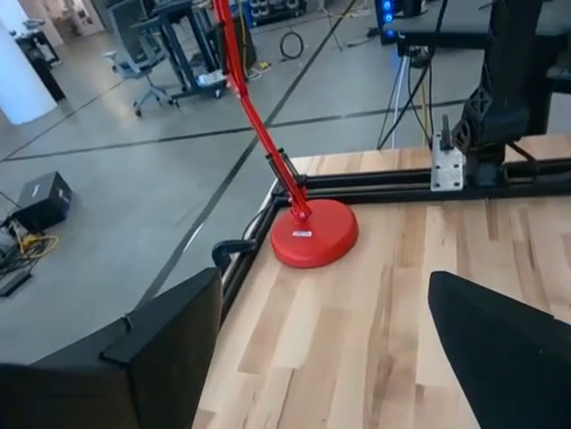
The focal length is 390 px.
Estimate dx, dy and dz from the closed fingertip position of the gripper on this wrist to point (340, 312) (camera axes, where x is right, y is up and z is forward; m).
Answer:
(0.063, -0.113, 0.409)

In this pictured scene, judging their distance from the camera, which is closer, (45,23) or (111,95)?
(111,95)

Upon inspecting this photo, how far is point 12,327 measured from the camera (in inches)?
81.74

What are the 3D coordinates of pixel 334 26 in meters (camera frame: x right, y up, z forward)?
(0.640, 2.427, 4.982)

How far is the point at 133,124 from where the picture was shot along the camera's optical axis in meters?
4.126

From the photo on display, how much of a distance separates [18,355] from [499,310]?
2.366 m

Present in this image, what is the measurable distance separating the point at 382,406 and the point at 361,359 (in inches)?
2.42

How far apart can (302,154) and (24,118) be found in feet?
14.458

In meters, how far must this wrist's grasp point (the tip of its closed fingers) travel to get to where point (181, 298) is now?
0.042

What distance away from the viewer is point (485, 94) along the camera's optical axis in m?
0.505

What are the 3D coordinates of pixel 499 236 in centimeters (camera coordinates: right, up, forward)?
(30.4, -3.1, 54.1)

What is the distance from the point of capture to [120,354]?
6.1cm

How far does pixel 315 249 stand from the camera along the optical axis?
594 mm

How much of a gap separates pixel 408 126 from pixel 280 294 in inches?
82.91

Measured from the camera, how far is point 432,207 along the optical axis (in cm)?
62.7

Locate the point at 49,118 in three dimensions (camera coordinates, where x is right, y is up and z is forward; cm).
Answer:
(-314.1, 127.3, 514.0)

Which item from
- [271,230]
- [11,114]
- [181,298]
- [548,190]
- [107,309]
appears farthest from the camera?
[11,114]

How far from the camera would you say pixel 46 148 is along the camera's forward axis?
14.046 ft

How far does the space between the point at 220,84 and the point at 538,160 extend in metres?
3.950

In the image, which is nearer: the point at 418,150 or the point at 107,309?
the point at 418,150

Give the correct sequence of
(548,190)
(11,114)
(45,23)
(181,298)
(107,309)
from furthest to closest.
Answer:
(45,23) → (11,114) → (107,309) → (548,190) → (181,298)

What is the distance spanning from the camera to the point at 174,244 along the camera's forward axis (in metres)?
2.254

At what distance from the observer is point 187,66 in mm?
4094

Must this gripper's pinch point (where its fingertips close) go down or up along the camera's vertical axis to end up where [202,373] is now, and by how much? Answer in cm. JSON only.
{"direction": "down", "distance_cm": 1.8}

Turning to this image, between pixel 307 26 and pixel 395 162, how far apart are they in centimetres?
527.1

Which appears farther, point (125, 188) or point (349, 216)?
point (125, 188)

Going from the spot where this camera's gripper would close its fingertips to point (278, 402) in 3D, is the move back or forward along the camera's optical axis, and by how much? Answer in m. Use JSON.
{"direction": "forward", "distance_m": 0.335}
